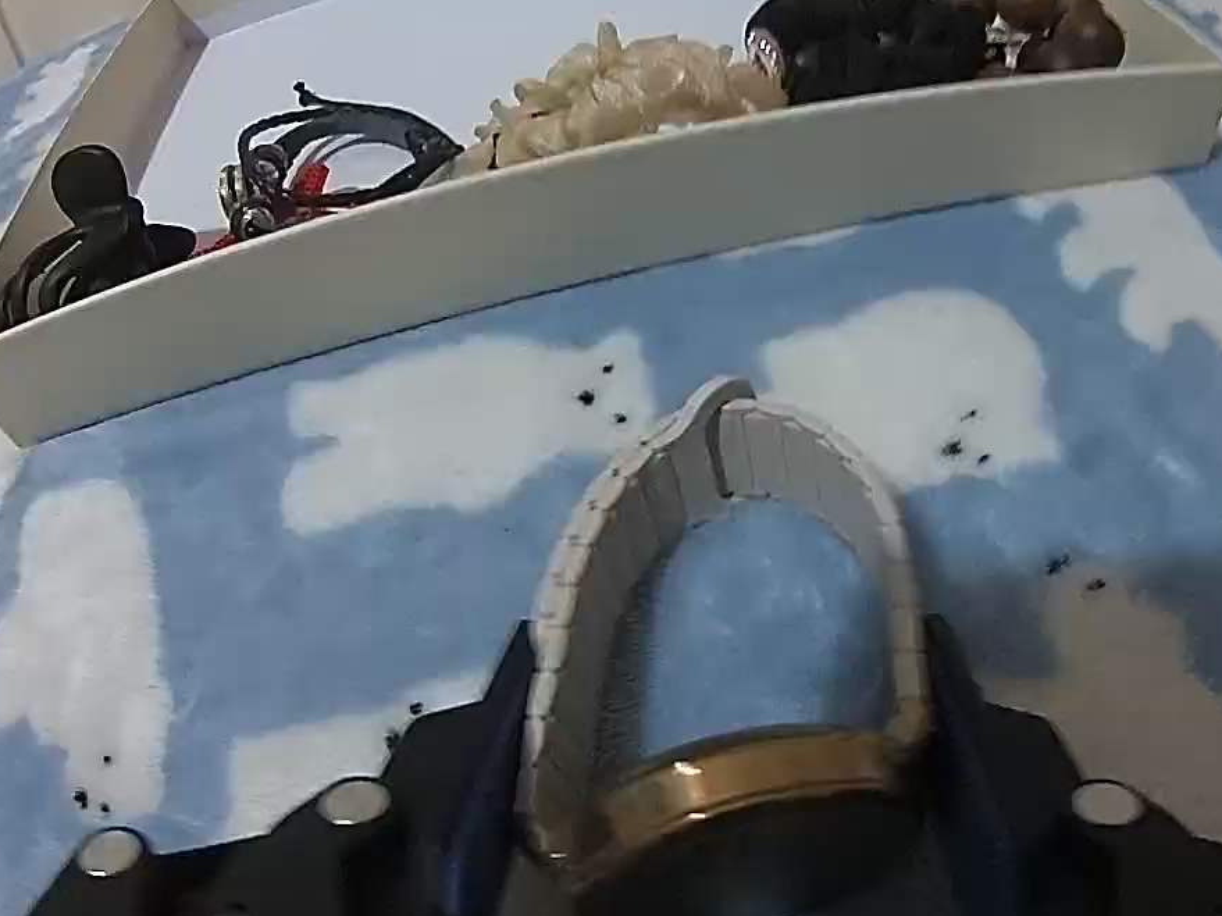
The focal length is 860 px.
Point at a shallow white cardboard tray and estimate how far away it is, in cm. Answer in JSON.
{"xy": [430, 4], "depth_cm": 30.0}
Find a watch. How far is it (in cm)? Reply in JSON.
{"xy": [754, 827], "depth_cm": 8.6}
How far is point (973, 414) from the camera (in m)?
0.160
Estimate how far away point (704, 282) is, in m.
0.188
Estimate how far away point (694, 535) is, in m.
0.146
